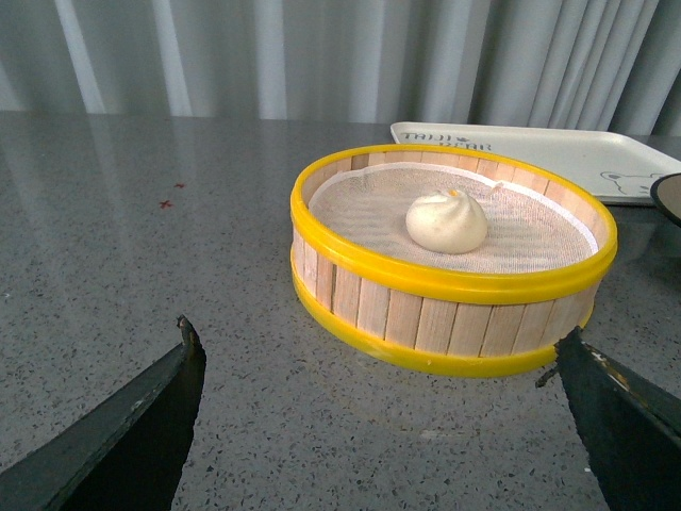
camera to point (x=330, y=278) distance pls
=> About 0.244 meters.
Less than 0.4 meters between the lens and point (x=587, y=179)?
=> No.
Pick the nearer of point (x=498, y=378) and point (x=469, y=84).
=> Point (x=498, y=378).
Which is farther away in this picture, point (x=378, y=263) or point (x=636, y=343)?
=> Point (x=636, y=343).
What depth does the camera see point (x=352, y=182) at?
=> About 0.369 meters.
